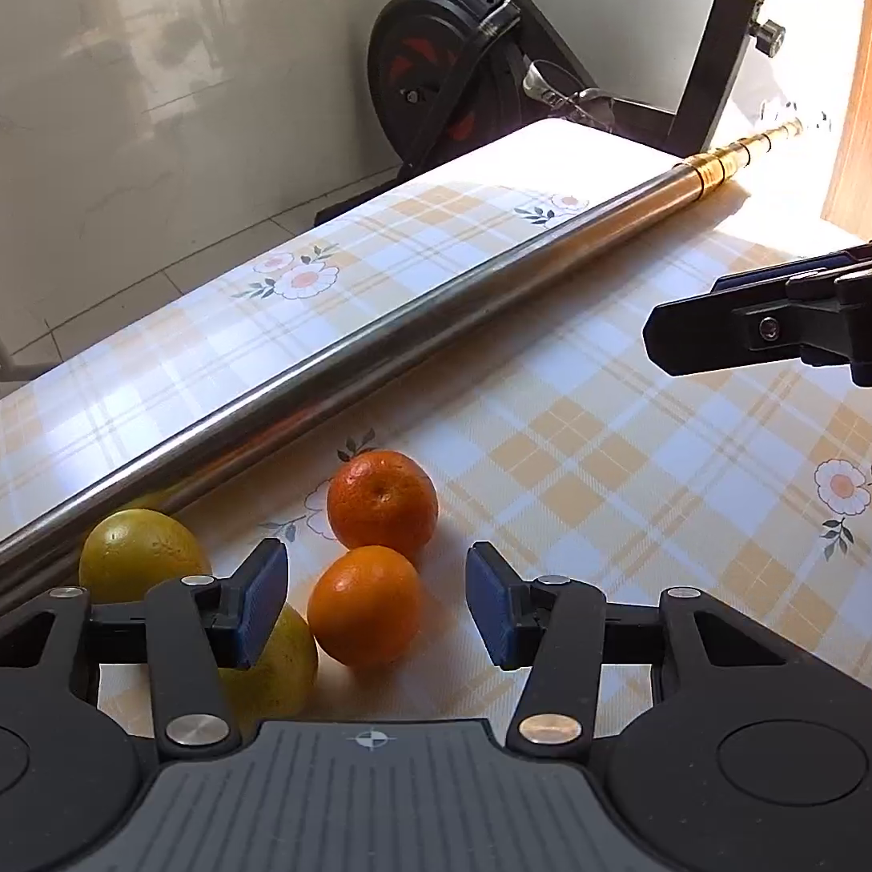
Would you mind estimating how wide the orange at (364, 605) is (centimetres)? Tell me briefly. Just about 3.5 cm.
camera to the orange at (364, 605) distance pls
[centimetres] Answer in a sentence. It's roughly 17.5 cm from the lens.
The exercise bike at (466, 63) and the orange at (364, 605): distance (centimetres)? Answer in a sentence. I'd say 106.6 cm.
